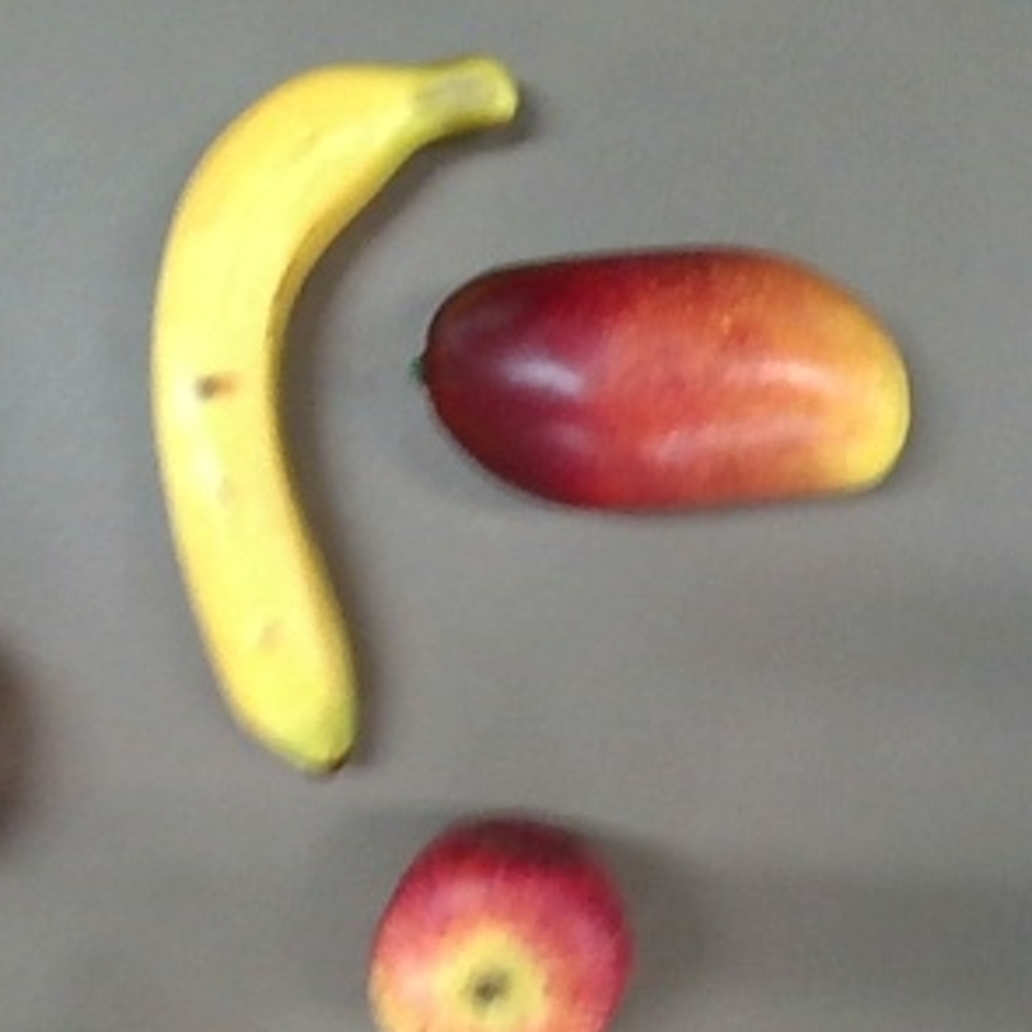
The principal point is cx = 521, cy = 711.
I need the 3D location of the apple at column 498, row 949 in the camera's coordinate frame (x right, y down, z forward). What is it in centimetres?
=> (-0.6, 6.0, 34.2)
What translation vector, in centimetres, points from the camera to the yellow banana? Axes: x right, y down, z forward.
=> (-5.1, -14.3, 34.2)
